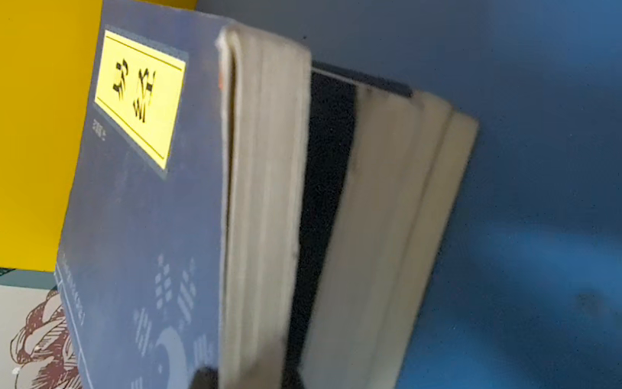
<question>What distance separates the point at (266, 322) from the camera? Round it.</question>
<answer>approx. 8 centimetres</answer>
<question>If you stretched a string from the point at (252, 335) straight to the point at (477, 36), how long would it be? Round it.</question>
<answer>approx. 8 centimetres</answer>
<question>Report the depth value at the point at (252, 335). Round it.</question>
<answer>approx. 8 centimetres</answer>
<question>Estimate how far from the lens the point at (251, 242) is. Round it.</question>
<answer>approx. 8 centimetres</answer>
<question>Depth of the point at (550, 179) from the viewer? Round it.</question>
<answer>approx. 11 centimetres</answer>
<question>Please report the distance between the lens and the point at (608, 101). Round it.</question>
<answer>approx. 10 centimetres</answer>
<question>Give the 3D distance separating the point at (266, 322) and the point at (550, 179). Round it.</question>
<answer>approx. 6 centimetres</answer>
